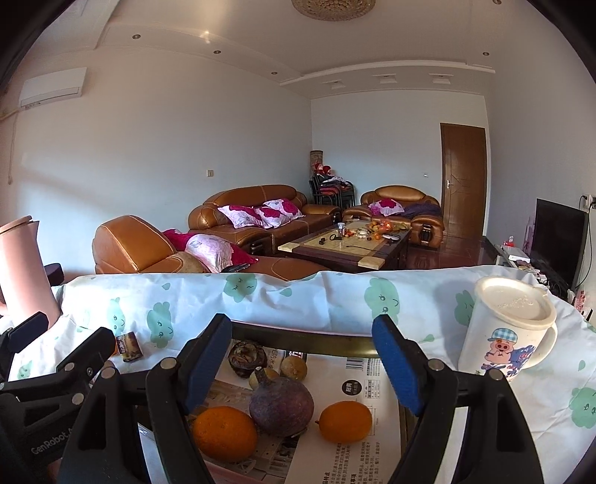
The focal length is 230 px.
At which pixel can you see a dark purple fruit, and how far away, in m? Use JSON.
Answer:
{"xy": [281, 404], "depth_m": 0.131}

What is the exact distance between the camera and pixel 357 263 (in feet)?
4.540

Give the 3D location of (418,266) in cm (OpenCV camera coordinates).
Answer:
(145.1, 12.0, 255.7)

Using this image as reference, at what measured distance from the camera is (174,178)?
7.279 feet

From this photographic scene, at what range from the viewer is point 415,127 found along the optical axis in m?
3.302

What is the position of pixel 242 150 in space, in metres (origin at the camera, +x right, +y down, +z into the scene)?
(-0.838, -1.540, 2.986)

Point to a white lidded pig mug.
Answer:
(508, 328)

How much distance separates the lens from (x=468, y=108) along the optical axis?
102.61 inches

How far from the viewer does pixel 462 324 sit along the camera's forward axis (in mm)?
221

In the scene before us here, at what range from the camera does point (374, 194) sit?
12.229 ft

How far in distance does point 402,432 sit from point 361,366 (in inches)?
3.37

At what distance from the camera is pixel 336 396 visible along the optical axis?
18.0 cm

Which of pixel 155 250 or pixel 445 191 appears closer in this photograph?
pixel 155 250

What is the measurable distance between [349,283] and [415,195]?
3.719 m

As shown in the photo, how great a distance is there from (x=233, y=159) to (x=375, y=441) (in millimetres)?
3288

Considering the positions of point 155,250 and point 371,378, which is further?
point 155,250

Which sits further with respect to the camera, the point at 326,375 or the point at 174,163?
the point at 174,163

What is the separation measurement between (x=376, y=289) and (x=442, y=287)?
0.095 m

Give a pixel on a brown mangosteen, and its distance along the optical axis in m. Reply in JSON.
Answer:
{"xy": [246, 355], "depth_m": 0.204}

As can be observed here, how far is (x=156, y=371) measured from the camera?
2.49 inches
